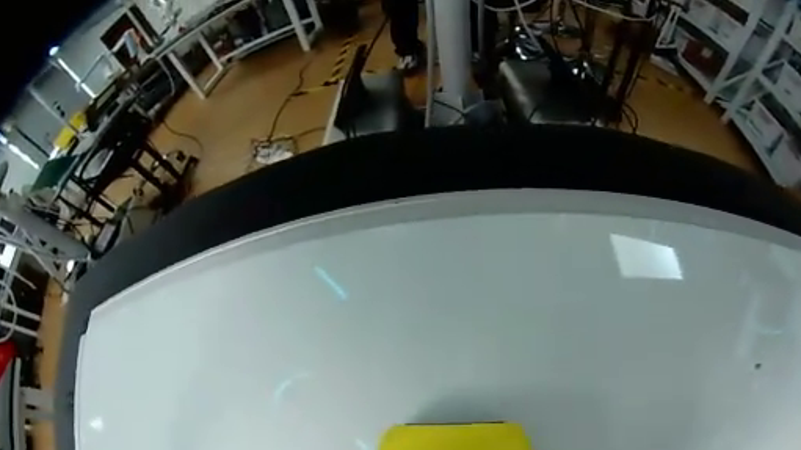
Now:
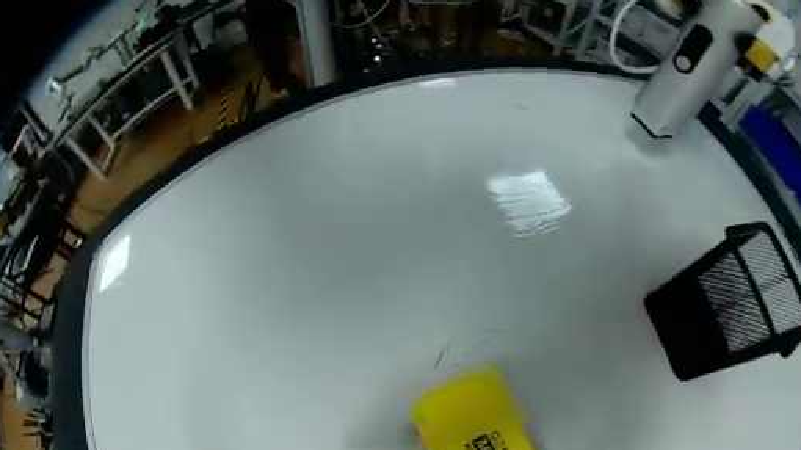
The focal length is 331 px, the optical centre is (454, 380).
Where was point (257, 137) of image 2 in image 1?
[270, 250]
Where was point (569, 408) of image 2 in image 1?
out of view
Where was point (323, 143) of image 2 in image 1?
[383, 371]
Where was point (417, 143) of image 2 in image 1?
out of view
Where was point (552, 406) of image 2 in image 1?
out of view
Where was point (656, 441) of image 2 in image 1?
out of view
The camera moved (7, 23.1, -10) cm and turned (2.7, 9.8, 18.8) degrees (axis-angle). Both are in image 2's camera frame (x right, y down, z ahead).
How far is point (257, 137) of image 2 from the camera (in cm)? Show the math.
Match in image 1: (270, 250)
Lens distortion: too large to triangulate
Depth by eye: about 22.8 cm
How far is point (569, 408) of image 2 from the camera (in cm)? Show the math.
Match in image 1: out of view, so can't triangulate
Depth by eye: about 19.5 cm
